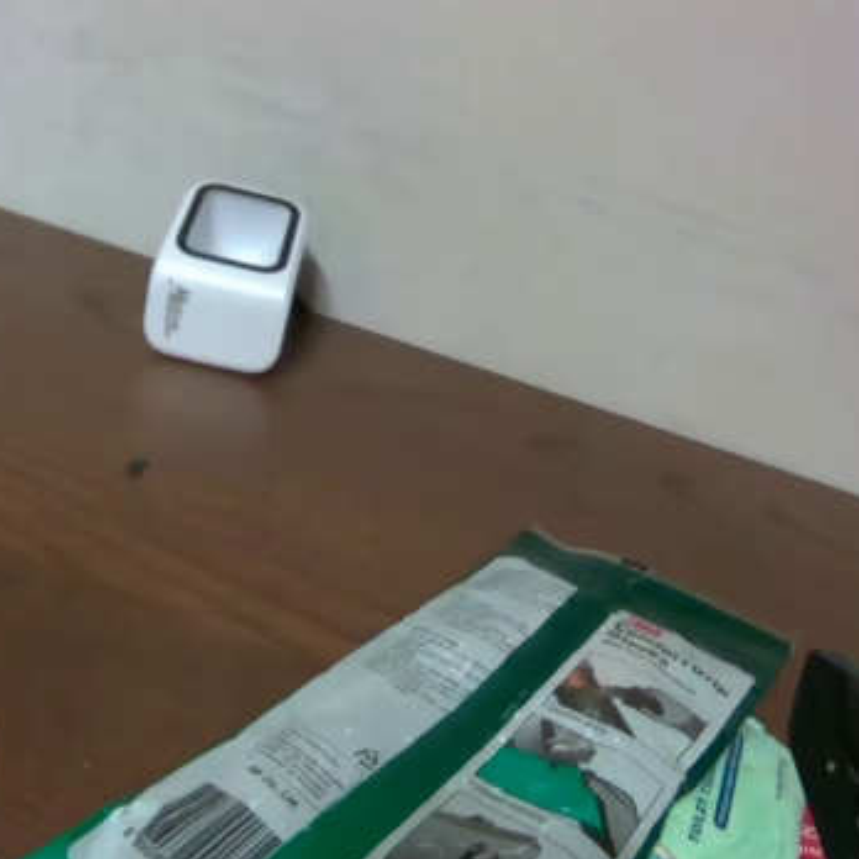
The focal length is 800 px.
| distance from fingertips to the packet at (482, 759) | 19 centimetres. |
